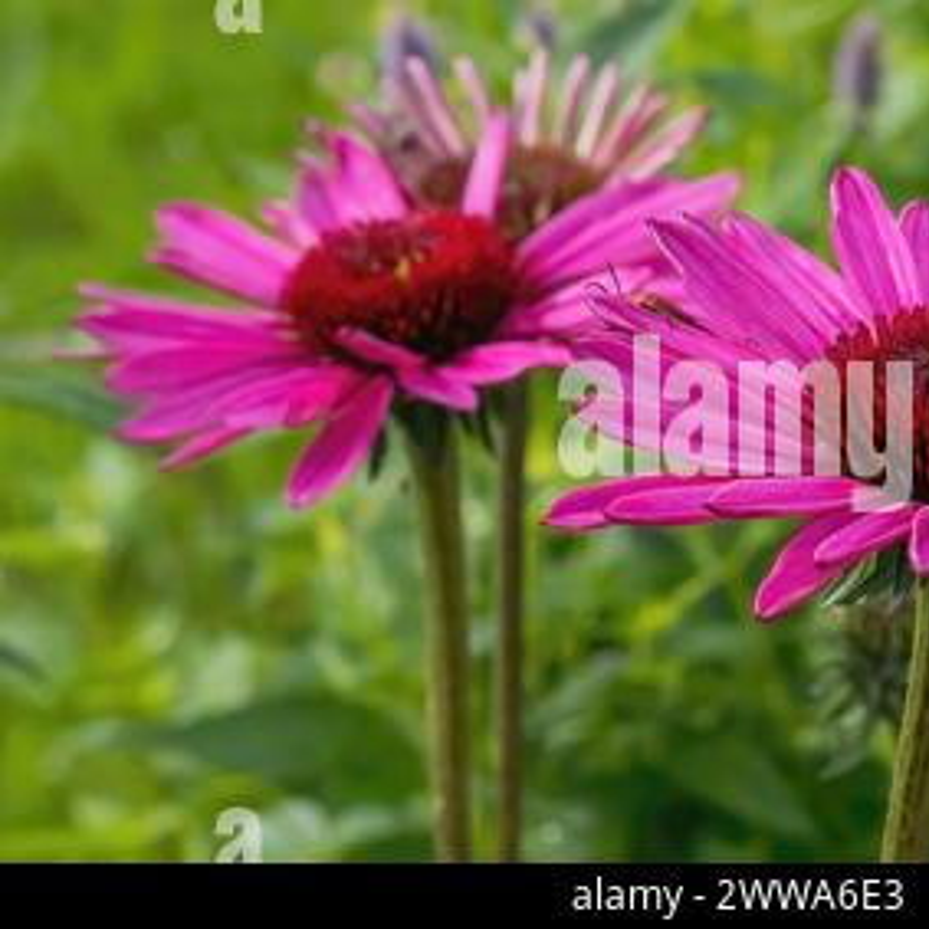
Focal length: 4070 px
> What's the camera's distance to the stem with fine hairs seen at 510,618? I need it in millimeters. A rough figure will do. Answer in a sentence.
In this image, the depth of the stem with fine hairs seen at 510,618 is roughly 606 millimeters.
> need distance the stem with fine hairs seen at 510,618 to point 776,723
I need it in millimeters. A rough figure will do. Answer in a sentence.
In the real scene, the stem with fine hairs seen at 510,618 and point 776,723 are separated by 142 millimeters, point to point.
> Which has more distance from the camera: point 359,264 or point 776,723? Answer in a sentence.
Measured from the camera, the farther of point 776,723 and point 359,264 is point 776,723.
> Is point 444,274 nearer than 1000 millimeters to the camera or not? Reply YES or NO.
YES
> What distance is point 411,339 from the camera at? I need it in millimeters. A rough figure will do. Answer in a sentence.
Seen from the camera, point 411,339 lies at a depth of 576 millimeters.
